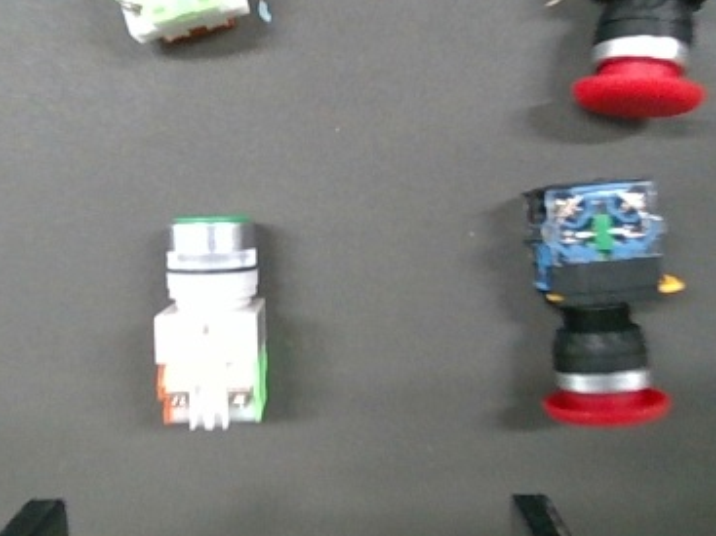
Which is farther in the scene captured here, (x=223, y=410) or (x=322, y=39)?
(x=322, y=39)

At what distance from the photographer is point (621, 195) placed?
0.231 metres

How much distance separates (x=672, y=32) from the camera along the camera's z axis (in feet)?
0.741

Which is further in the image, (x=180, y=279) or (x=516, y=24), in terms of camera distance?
(x=516, y=24)

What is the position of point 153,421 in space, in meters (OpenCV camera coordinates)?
(-0.071, 0.053, 0.260)

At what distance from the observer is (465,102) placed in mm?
255

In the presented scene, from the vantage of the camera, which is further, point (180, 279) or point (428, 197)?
point (428, 197)

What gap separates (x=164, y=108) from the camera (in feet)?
0.819

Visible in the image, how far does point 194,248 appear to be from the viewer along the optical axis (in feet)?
0.754

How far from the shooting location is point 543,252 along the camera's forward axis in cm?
24.3

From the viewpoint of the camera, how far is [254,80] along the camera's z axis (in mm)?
250

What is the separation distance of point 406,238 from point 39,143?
12.7cm

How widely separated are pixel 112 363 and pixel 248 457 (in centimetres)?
5.7

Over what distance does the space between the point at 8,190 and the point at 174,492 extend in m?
0.118

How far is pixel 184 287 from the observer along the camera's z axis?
0.749 feet

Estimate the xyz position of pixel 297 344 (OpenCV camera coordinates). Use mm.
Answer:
(-21, 26, 260)

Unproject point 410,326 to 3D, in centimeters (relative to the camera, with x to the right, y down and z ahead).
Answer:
(1.8, 2.0, 26.1)

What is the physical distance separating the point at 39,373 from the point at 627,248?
19.7 centimetres

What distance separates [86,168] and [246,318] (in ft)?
0.259

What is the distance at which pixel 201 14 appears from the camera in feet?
0.735

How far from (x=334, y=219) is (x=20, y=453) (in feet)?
0.444
